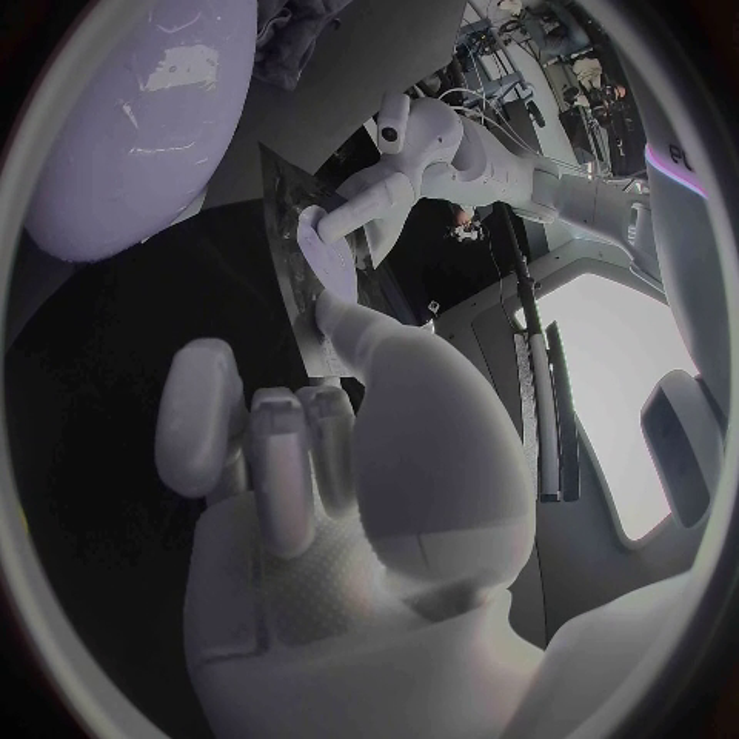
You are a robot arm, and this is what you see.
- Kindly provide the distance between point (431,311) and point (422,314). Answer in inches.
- 6.0 in.
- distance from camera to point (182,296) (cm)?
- 48.7 cm.
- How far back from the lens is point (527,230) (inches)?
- 77.5 in.
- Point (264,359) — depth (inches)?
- 28.6 in.
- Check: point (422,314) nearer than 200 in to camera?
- Yes.
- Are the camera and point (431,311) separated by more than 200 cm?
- Yes.
